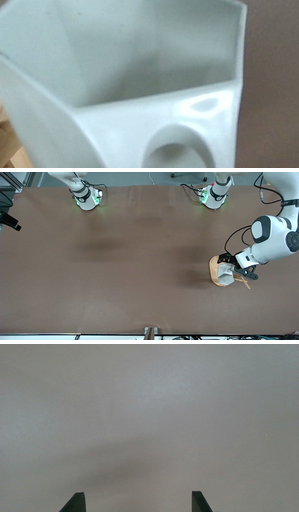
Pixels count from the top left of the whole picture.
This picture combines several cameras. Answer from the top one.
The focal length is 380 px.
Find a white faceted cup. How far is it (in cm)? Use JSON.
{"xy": [121, 68], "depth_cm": 19.5}
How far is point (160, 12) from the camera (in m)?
0.177
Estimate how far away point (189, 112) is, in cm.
10.0
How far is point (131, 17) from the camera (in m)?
0.181
